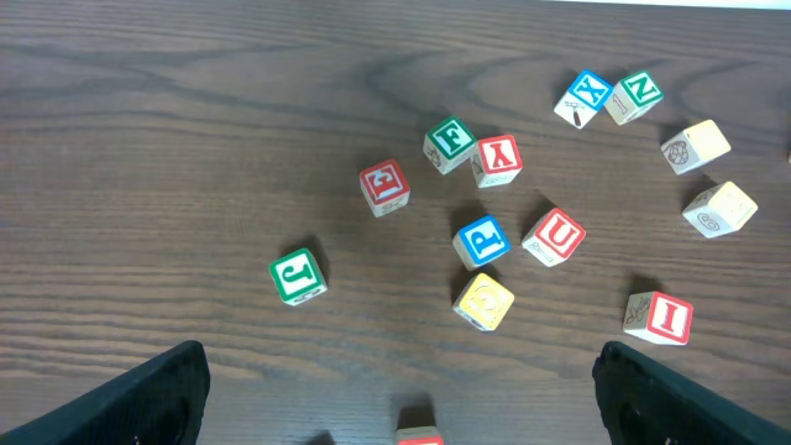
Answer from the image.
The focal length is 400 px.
Moving from the green-edged cube at (294, 271) to the yellow cube at (482, 304), does the horizontal pixel coordinate increase?
Yes.
To stop the yellow cube at (482, 304) from being pushed sideways into the green-edged cube at (294, 271), which side of the yellow cube at (482, 304) should a stopper go on, left or right, as the camera sees it?
Left.
On a round trip from its current spot to the block at (658, 319) and back, does the gripper's return leg head left in the camera view?
Yes.
Would you agree or disagree that, from the camera's view, the block at (658, 319) is not on the gripper's right?
Disagree.
